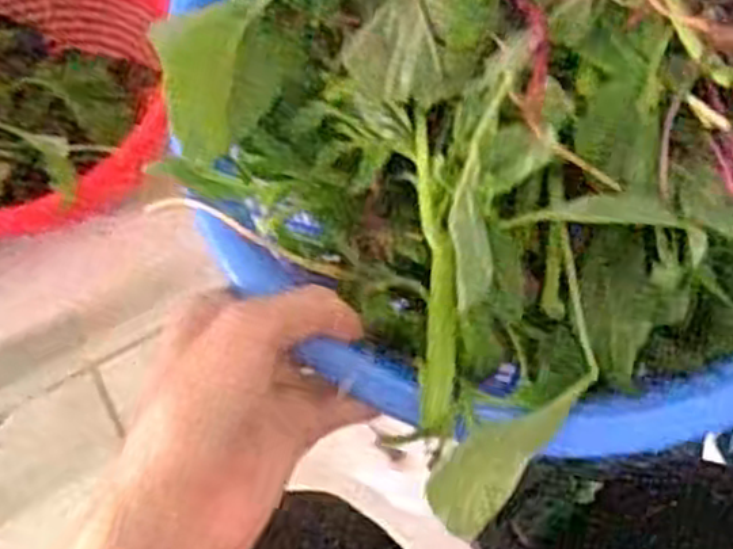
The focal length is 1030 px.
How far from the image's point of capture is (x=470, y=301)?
0.383 metres

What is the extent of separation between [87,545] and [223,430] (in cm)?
5.5

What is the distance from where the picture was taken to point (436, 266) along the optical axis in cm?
39.6

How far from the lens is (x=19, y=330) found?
3.721ft

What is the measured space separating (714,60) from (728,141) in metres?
0.034

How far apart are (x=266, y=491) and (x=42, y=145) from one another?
2.573 ft

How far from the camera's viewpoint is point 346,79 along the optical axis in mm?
439

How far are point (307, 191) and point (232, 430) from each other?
0.385 ft

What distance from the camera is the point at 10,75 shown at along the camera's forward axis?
1.191 metres

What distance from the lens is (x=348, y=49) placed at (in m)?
0.438

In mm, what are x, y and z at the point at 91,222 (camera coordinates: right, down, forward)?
(-276, -54, 1133)

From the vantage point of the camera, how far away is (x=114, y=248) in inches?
44.84

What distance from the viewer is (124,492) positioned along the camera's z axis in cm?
34.5

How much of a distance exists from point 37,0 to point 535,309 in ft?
3.305

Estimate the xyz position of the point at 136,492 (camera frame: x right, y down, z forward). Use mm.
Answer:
(-71, 69, 346)

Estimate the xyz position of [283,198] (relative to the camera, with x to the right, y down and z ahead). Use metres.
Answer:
(-0.032, -0.032, 0.439)

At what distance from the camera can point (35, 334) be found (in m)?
1.141
